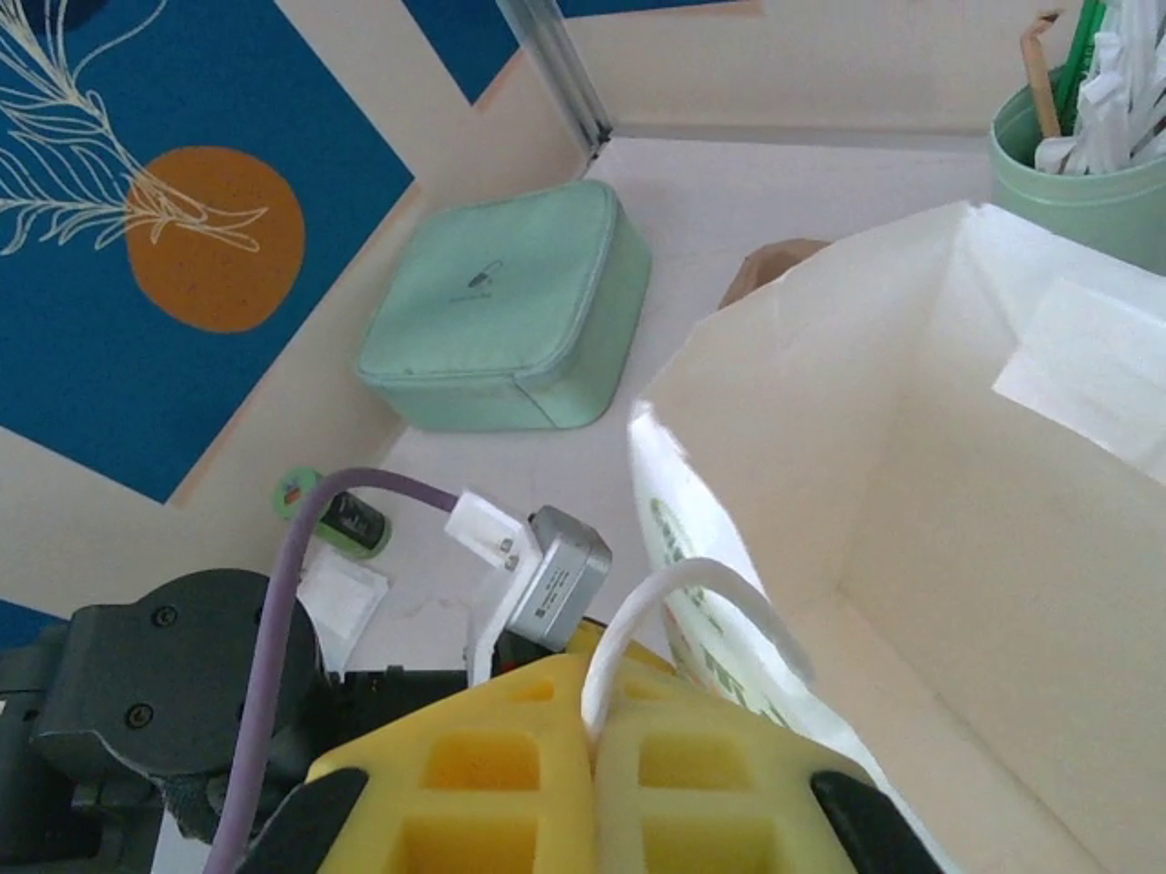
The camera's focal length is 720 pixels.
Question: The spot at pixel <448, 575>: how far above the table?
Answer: Its height is 0.000 m.

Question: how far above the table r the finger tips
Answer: I'd estimate 0.401 m.

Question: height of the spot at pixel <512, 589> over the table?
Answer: Its height is 0.280 m.

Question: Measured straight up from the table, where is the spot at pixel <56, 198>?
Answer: Its height is 0.347 m.

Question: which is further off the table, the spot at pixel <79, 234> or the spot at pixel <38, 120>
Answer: It's the spot at pixel <38, 120>.

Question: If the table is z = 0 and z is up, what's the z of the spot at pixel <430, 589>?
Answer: Its height is 0.000 m.

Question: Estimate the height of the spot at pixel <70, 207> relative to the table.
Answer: It's 0.337 m up.

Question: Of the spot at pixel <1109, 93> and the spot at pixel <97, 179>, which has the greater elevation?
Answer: The spot at pixel <97, 179> is higher.

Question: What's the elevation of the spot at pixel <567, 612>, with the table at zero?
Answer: Its height is 0.262 m.

